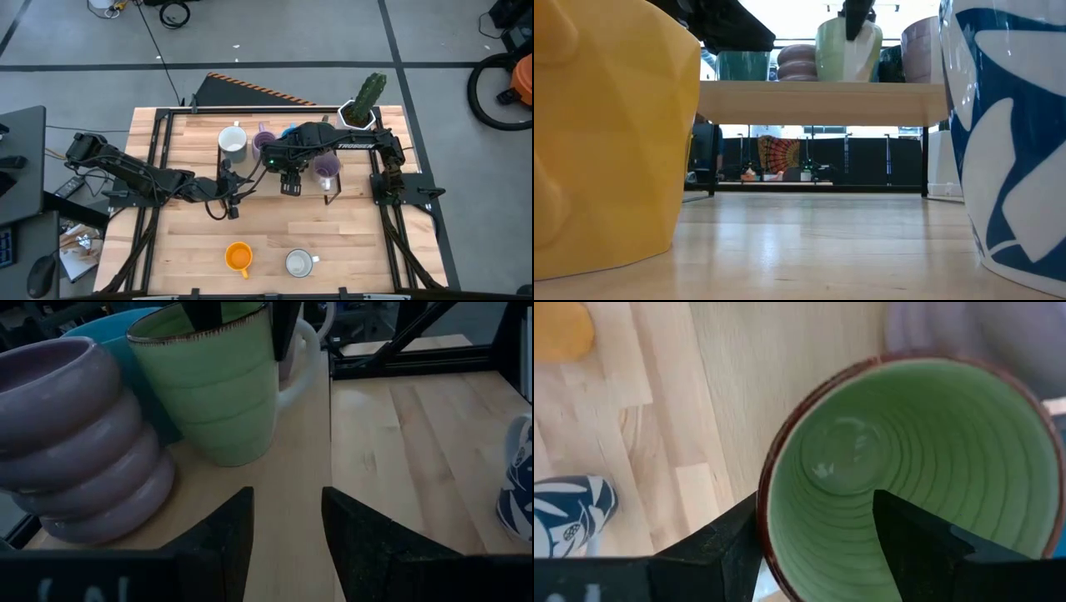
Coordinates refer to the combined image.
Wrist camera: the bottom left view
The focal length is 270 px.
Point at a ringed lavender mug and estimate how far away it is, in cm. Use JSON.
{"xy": [79, 443], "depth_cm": 12.5}
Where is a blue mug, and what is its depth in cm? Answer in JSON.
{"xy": [108, 327], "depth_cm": 23.5}
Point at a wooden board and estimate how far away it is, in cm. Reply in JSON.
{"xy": [291, 470], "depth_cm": 19.4}
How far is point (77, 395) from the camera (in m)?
0.117
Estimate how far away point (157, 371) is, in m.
0.142
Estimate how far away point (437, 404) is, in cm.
46.2
